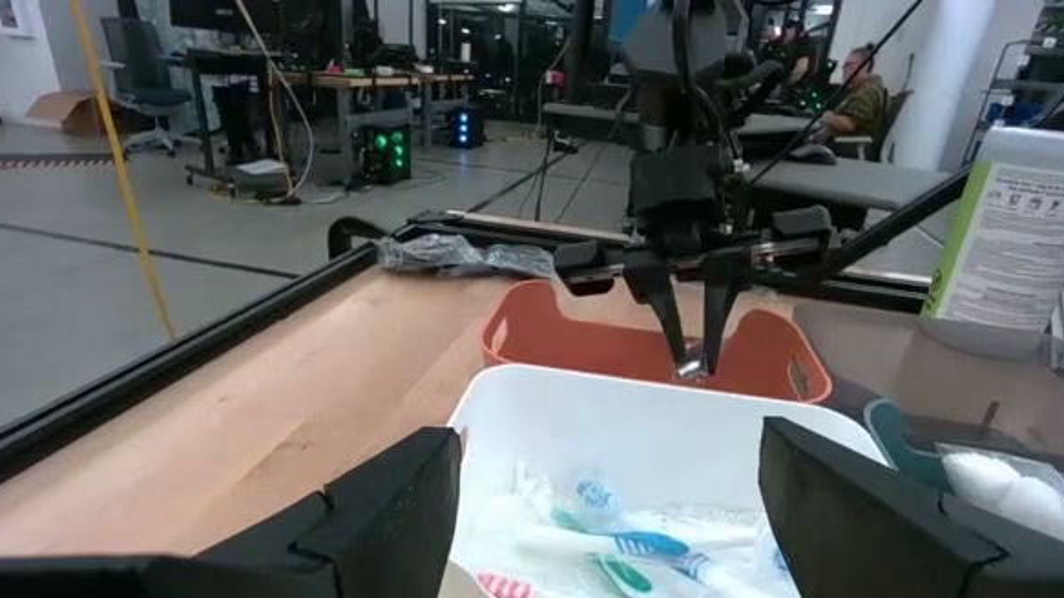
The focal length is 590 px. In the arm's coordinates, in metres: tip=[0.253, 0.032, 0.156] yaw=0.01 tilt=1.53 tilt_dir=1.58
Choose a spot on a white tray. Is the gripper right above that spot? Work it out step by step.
White tray: at (568, 411)
Spot straight below the gripper: below the picture
Offset right in the picture ≈ 0.005 m
Offset up in the picture ≈ 0.188 m
Picture right, in the arm's axes = (cos(yaw), sin(yaw)) = (cos(0.01), sin(0.01)) = (1.000, 0.010)
Picture up, in the arm's axes = (-sin(yaw), cos(yaw)) = (-0.010, 1.000)
Move = offset right × picture right + offset up × picture up = 0.005 × (1.000, 0.010) + 0.188 × (-0.010, 1.000) = (0.003, 0.188) m
Goal = tip + move = (0.253, 0.032) + (0.003, 0.188) = (0.256, 0.220) m
Length of the move = √(0.003² + 0.188²) = 0.188 m
Lined up (within 0.02 m)? 0.188 ≥ 0.02, so no
